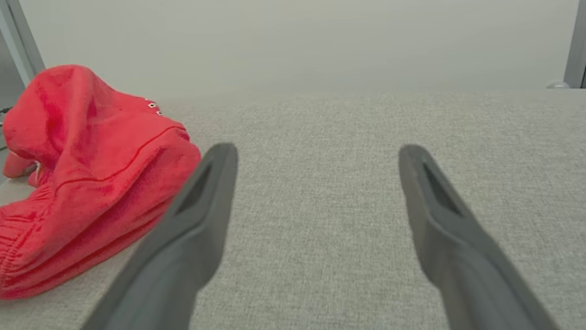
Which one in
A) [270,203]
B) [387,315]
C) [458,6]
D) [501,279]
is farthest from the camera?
[458,6]

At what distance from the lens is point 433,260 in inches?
3.21

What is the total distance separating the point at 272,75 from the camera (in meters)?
0.765

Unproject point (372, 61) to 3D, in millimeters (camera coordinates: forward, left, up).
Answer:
(700, -136, 176)

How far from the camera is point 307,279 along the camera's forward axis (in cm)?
23.3

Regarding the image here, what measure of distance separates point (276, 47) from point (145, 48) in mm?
256

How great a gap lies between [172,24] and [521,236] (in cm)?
69.5

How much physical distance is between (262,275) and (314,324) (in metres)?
0.043

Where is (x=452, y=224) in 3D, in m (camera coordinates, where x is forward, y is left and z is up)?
(0.079, -0.030, -0.011)

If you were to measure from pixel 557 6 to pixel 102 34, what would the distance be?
78.7 cm

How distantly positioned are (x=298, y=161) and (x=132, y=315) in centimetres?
26.3

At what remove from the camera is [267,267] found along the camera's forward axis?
0.243 meters

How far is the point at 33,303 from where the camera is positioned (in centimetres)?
25.4

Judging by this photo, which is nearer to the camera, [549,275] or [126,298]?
[126,298]

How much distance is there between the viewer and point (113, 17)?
0.780 metres

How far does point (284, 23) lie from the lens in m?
0.703

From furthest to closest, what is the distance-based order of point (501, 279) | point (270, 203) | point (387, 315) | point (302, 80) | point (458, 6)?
point (302, 80) > point (458, 6) > point (270, 203) > point (387, 315) > point (501, 279)

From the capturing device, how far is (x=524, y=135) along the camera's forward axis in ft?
1.019

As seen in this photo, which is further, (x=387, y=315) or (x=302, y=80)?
(x=302, y=80)

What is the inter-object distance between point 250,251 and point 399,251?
0.086 meters

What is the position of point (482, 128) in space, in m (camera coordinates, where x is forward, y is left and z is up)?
(0.328, -0.153, 0.029)

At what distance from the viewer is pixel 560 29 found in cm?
59.4
